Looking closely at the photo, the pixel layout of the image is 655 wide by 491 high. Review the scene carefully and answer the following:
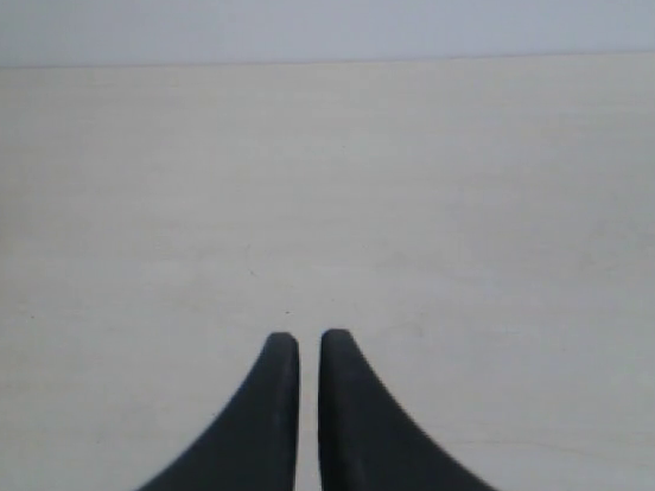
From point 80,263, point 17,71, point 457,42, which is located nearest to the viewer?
point 80,263

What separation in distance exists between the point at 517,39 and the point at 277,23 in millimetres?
256

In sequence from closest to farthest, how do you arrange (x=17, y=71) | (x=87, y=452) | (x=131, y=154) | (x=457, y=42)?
(x=87, y=452) < (x=131, y=154) < (x=457, y=42) < (x=17, y=71)

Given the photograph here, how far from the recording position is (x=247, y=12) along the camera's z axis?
24.62 inches

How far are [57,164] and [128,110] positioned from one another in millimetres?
105

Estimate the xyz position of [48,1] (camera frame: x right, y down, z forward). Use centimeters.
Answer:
(-31.4, -27.4, 64.3)

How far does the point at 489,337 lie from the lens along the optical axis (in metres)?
0.340

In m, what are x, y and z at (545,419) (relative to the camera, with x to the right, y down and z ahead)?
(0.107, 0.085, 0.299)

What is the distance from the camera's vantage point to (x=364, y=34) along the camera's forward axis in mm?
627

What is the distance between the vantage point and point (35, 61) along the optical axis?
694mm

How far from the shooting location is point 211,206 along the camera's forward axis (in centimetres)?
45.2

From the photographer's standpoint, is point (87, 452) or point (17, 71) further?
point (17, 71)

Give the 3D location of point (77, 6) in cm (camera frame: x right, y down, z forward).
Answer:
(-28.0, -26.8, 64.2)

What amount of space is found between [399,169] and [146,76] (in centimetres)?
34.8

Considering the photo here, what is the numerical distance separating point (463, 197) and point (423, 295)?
0.356ft

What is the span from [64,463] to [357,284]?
0.191 m

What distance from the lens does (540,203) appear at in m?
0.430

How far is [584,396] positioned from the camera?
307 millimetres

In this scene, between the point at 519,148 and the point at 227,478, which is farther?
the point at 519,148

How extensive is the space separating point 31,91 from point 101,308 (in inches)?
15.42

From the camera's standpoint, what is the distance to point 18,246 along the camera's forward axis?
16.93 inches

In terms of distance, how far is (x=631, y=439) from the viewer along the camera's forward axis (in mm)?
288
